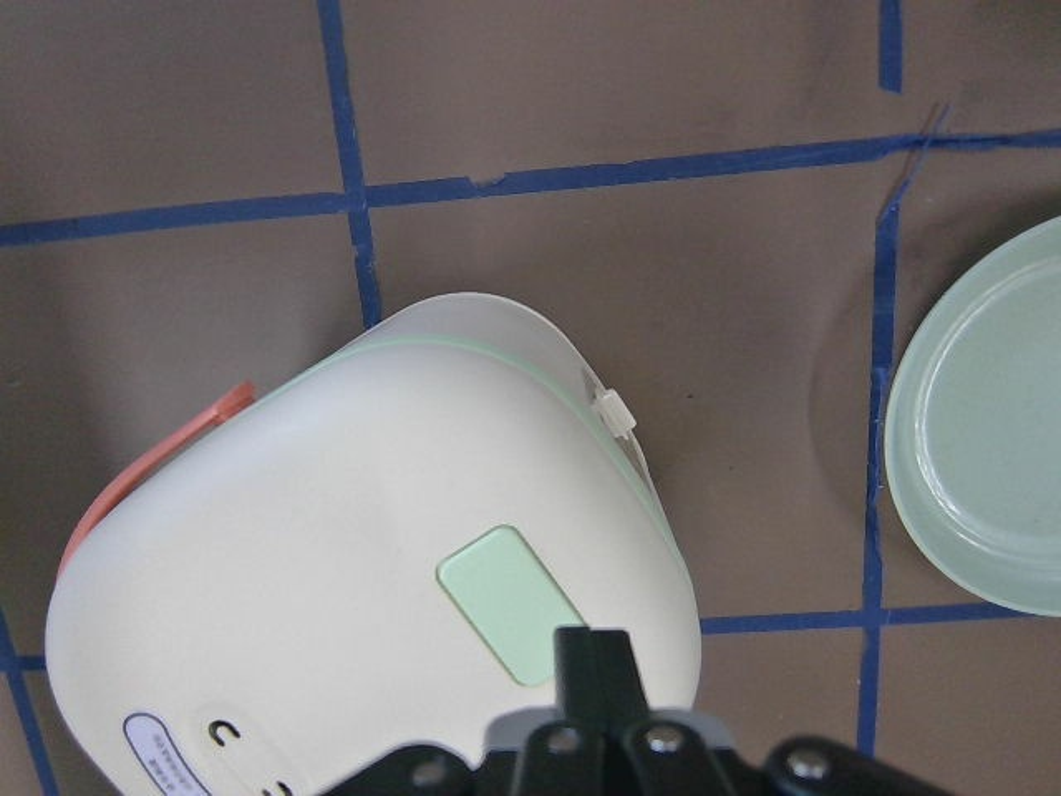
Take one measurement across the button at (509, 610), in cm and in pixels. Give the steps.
True size ≈ 2.6 cm
Endpoints: (478, 634), (552, 578)
Apparent size = √((552 − 478)² + (634 − 578)²) = 93 px
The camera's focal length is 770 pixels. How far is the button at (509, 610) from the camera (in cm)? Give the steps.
Distance = focal length × true size / apparent size = 770 × 2.6 / 93 = 21.5 cm
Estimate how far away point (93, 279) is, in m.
0.372
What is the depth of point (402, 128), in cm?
34.8
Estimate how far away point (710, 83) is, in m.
0.338
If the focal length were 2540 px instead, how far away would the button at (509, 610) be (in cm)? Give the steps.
Distance = focal length × true size / apparent size = 2540 × 2.6 / 93 = 71.0 cm
